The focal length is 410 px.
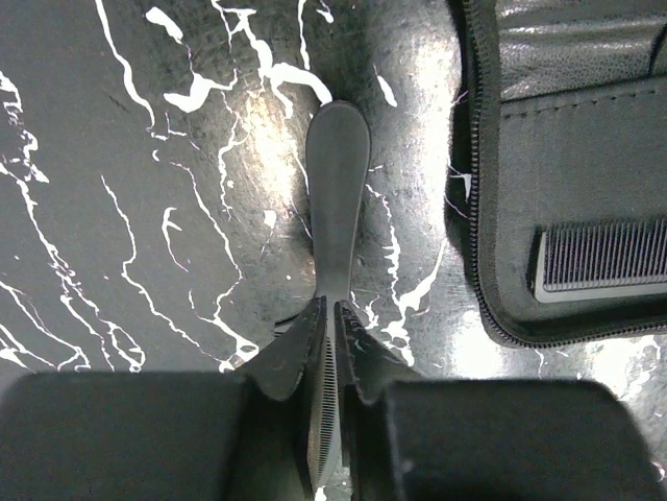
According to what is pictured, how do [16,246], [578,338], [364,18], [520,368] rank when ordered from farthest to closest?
[520,368] > [16,246] > [578,338] > [364,18]

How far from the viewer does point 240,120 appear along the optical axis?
0.435 feet

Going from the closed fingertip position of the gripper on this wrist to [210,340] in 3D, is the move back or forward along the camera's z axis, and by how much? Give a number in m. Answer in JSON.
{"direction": "forward", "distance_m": 0.031}

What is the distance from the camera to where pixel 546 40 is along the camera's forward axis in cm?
11.1

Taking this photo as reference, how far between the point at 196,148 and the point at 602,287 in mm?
146

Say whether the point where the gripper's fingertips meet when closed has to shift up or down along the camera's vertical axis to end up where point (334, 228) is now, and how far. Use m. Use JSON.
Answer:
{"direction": "up", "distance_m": 0.029}

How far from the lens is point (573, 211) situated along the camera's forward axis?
5.13 inches

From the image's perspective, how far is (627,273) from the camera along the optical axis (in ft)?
0.44

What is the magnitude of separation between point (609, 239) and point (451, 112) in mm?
66

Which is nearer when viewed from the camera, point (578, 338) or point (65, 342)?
point (578, 338)

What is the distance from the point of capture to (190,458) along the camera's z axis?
3.2 centimetres

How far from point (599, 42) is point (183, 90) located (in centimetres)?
12.2

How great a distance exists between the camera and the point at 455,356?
0.18 m

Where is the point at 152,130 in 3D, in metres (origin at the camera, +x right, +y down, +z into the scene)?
(-0.061, -0.041, 0.135)

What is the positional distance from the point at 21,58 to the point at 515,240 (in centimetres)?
16.9

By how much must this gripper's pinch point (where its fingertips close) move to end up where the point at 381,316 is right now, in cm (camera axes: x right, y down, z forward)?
(2.1, 0.7, 2.0)

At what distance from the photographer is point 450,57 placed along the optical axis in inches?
4.74

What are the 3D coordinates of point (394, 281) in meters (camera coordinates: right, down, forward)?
(0.023, 0.011, 0.161)

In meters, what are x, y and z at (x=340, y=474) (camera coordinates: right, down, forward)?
(0.003, 0.123, 0.227)

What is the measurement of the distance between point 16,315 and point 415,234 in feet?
0.58

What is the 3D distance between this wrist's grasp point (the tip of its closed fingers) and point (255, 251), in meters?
0.04

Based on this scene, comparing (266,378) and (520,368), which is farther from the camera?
(520,368)

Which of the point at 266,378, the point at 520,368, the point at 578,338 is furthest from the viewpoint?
the point at 520,368

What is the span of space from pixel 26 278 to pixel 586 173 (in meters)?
0.21

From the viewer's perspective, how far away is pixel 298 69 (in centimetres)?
12.4

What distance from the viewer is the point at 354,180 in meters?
0.14

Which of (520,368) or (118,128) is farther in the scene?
(520,368)
